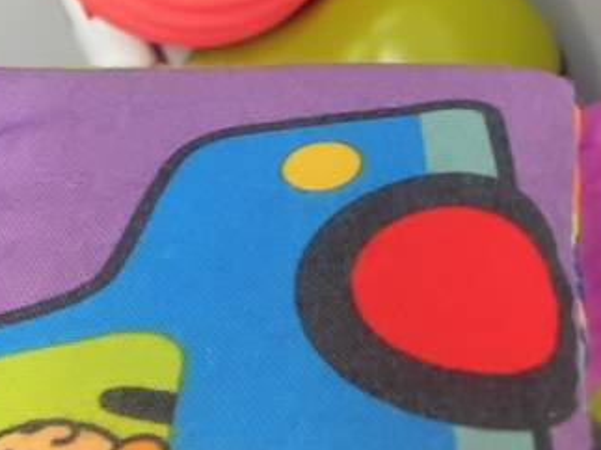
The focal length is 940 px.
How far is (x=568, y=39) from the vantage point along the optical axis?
250mm

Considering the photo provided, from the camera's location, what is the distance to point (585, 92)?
258mm

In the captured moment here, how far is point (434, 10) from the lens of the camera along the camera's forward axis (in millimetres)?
221

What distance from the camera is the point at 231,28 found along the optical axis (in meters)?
0.218

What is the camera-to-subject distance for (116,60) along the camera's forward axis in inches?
10.11

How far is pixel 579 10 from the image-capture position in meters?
0.236

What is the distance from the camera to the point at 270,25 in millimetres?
224

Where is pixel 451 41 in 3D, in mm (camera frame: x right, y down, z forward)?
(34, -42, 220)

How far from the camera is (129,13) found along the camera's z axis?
8.44 inches

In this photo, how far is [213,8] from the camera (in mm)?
213
